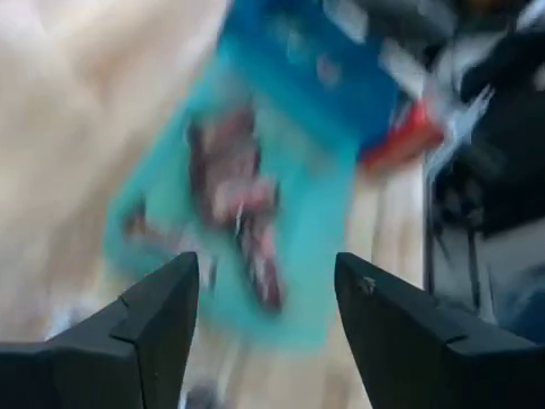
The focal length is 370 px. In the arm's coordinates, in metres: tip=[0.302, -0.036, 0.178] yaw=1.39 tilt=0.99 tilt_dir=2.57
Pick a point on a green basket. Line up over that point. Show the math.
Green basket: pixel (313, 227)
Where the gripper would land: (111, 359)
Gap right in the picture ≈ 0.200 m
Gap up in the picture ≈ 0.153 m
Picture right, in the arm's axes = (cos(yaw), sin(yaw)) = (cos(1.39), sin(1.39)) = (0.180, 0.984)
Picture up, in the arm's axes = (-sin(yaw), cos(yaw)) = (-0.984, 0.180)
Move = gap right · picture right + gap up · picture up = 0.200 · (0.180, 0.984) + 0.153 · (-0.984, 0.180) = (-0.115, 0.224) m
Goal = tip + move = (0.302, -0.036) + (-0.115, 0.224) = (0.187, 0.188) m
Distance to move = √((-0.115)² + 0.224²) = 0.252 m
Lined up before moving (within 0.02 m)? 0.252 ≥ 0.02, so no
